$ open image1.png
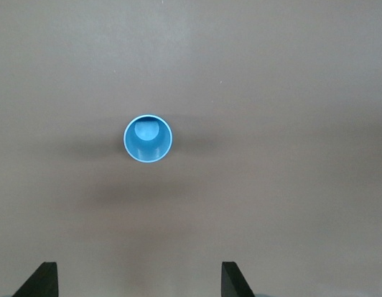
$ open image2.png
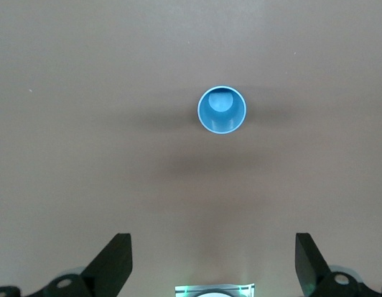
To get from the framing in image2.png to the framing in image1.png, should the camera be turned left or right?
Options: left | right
right
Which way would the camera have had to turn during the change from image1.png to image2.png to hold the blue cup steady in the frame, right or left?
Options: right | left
right
